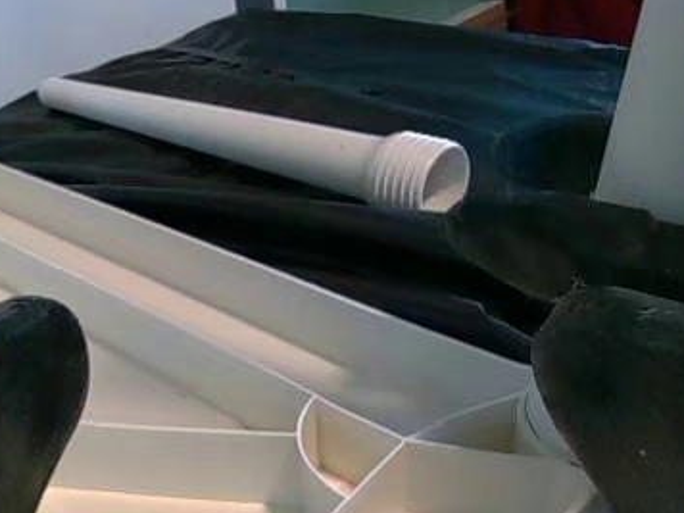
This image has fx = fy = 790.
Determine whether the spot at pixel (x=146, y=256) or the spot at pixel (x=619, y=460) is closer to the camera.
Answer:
spot at pixel (x=619, y=460)
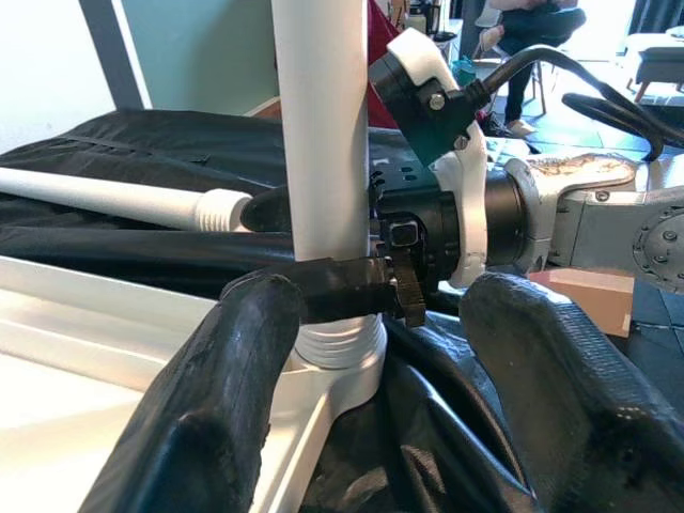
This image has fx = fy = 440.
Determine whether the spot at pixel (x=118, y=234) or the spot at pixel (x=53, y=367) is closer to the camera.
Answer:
spot at pixel (x=53, y=367)
